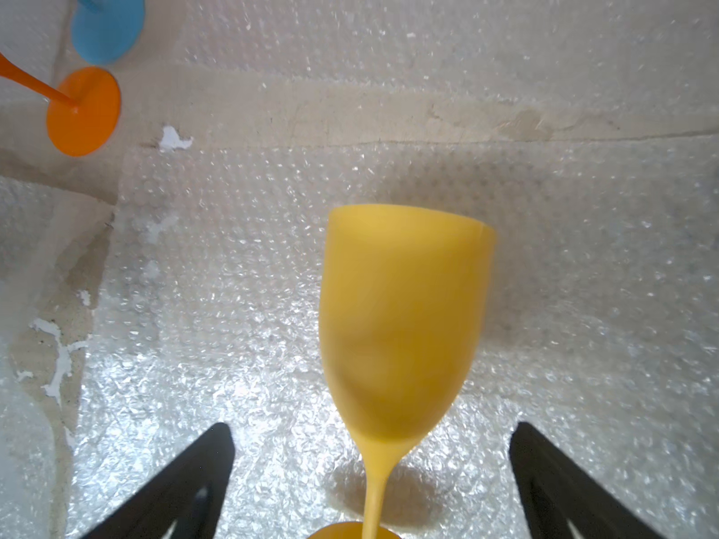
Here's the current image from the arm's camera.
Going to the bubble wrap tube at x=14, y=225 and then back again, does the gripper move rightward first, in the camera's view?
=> no
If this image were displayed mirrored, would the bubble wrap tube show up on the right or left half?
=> right
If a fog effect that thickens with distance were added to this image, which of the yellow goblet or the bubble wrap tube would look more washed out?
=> the bubble wrap tube
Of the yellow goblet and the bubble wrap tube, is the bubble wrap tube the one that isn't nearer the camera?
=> yes
